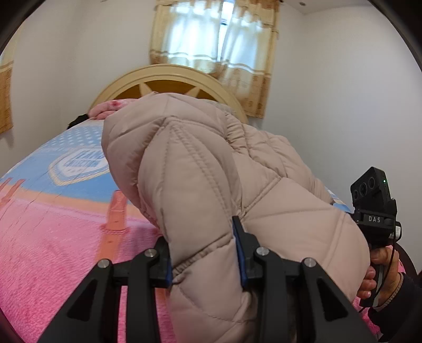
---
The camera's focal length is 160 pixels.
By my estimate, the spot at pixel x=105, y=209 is 28 cm from the camera.
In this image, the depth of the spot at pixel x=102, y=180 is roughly 38 cm.
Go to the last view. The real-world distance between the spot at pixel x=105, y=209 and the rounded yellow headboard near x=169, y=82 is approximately 148 cm.
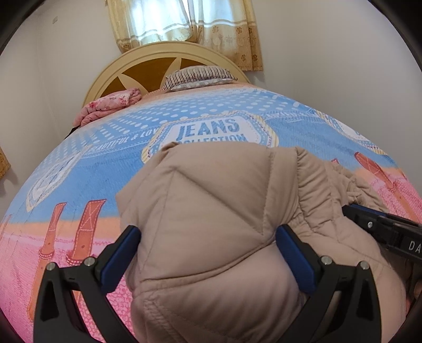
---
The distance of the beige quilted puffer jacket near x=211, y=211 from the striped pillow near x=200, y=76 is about 129 cm.
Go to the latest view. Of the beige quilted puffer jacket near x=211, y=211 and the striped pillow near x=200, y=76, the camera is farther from the striped pillow.
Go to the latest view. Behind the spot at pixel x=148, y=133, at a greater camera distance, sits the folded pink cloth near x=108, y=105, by 45 cm.
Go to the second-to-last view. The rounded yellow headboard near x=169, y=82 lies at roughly 135 cm from the camera.
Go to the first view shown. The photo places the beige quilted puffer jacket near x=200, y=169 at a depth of 10 cm.
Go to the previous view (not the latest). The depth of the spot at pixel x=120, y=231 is 24 cm.
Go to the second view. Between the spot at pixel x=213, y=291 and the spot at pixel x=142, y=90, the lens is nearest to the spot at pixel x=213, y=291.
